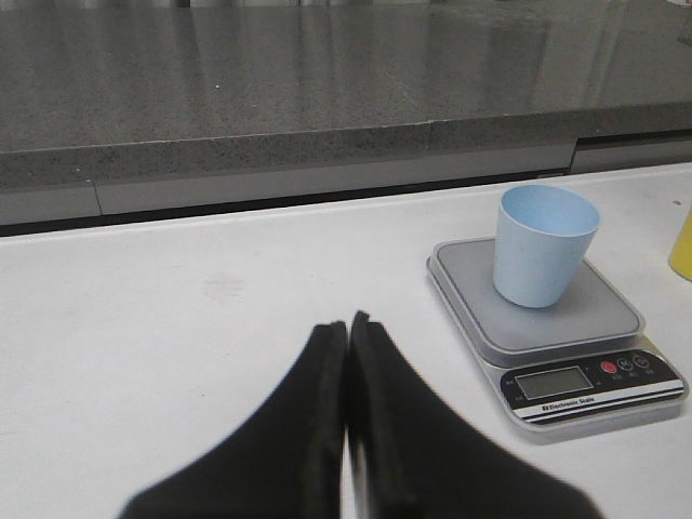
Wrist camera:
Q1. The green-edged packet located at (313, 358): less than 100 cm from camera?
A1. This image doesn't seem to have a green-edged packet in it.

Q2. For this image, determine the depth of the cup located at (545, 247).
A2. Roughly 39.4 cm from the viewpoint.

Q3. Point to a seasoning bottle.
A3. I don't see any seasoning bottle in this image.

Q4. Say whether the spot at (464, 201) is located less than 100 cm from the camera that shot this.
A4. Yes

